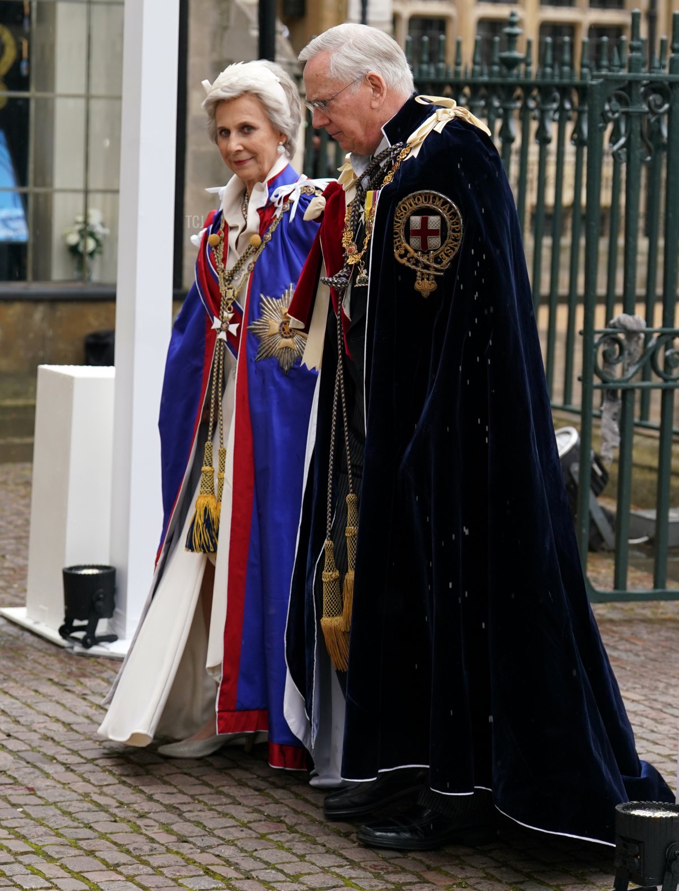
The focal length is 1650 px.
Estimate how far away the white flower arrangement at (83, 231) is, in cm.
1064.1
